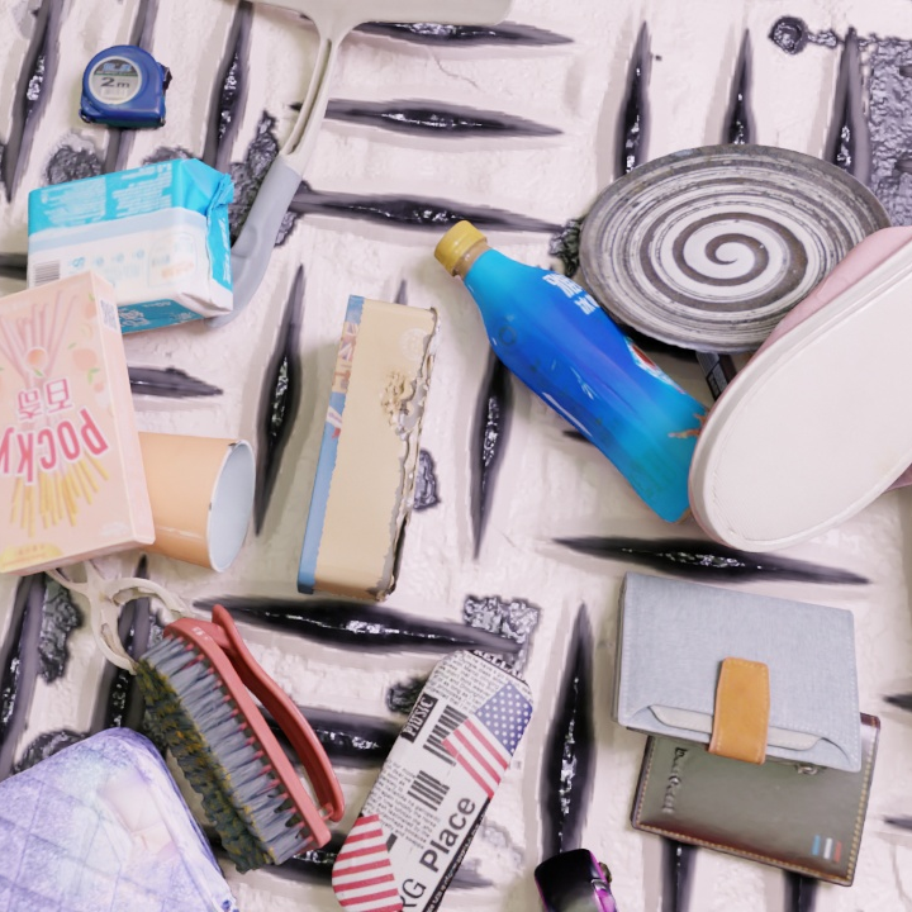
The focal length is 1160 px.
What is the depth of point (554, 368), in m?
0.65
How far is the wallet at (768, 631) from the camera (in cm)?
64.0
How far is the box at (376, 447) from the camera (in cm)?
66.9
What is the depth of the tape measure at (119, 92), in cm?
76.6
